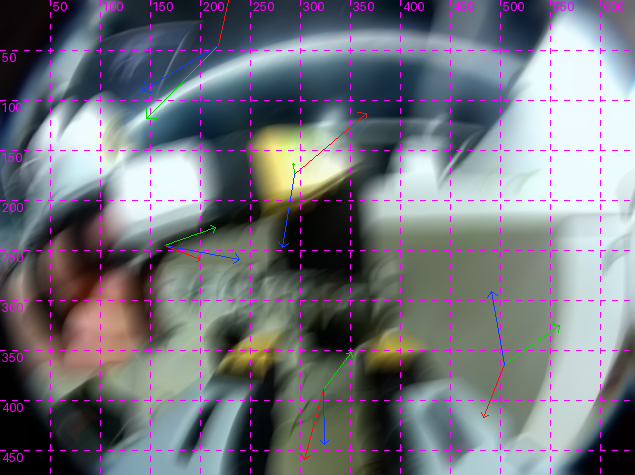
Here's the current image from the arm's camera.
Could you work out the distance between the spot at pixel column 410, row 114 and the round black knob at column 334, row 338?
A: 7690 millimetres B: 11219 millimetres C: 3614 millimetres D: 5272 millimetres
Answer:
C
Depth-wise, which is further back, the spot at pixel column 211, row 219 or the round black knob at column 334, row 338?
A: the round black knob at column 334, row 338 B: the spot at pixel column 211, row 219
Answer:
A
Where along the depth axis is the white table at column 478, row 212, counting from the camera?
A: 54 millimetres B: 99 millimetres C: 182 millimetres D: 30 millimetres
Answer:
B
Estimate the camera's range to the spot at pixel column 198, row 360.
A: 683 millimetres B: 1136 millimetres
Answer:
B
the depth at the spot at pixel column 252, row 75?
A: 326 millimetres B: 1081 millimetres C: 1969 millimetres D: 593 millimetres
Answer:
C
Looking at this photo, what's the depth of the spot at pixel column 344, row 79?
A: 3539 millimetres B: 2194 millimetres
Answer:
B
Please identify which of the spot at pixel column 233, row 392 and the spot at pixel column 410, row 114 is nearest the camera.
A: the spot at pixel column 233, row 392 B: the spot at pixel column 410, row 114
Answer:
A
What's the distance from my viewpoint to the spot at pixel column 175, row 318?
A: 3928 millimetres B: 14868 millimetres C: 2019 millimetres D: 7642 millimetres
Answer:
C
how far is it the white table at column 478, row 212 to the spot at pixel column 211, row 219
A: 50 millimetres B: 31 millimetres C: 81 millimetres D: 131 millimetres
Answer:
D
